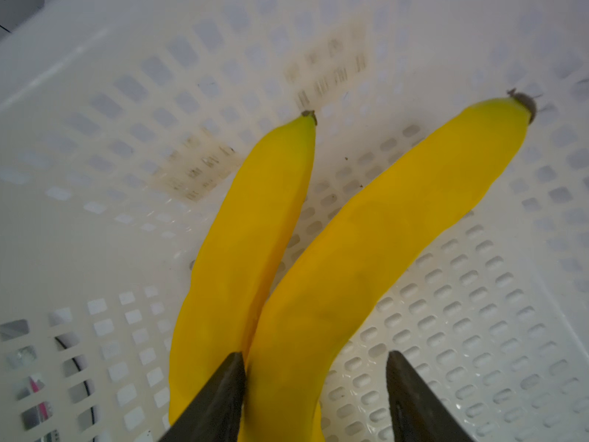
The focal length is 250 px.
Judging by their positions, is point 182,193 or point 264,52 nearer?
point 264,52

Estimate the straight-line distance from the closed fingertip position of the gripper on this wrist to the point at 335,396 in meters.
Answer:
0.064

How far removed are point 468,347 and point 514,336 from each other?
0.078ft

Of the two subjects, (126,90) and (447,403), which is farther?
(447,403)

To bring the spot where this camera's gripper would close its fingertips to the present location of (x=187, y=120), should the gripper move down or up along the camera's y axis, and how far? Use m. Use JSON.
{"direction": "up", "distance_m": 0.090}

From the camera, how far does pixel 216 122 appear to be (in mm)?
111

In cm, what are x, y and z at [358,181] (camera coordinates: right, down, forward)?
(3.8, -2.2, 14.4)

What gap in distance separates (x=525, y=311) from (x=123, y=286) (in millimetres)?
216

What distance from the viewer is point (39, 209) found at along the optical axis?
0.108m

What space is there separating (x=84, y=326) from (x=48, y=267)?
0.098ft

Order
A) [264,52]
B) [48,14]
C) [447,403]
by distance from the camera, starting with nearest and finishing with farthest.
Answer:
1. [48,14]
2. [264,52]
3. [447,403]

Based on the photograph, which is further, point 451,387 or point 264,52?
point 451,387

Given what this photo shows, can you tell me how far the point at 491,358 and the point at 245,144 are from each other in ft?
0.547

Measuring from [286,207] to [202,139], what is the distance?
5.3 cm

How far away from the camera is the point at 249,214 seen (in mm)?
92

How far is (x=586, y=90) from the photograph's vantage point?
0.080 metres

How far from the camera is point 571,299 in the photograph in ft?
0.386

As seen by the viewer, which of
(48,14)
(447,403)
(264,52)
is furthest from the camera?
(447,403)

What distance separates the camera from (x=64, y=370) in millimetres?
109

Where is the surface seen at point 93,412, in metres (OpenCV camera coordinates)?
(-0.086, 0.077, 0.110)

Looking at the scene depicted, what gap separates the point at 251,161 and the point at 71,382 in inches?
4.55

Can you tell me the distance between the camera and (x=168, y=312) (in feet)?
0.491

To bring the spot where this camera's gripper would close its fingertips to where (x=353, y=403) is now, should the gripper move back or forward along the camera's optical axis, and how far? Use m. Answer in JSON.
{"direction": "forward", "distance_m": 0.042}

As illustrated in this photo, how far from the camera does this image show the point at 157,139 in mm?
107

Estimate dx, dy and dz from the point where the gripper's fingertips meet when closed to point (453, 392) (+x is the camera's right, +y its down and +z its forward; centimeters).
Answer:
(8.1, 3.5, 3.4)

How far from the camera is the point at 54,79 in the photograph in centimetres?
8.0

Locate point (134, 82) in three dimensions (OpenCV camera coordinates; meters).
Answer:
(-0.056, -0.045, 0.089)
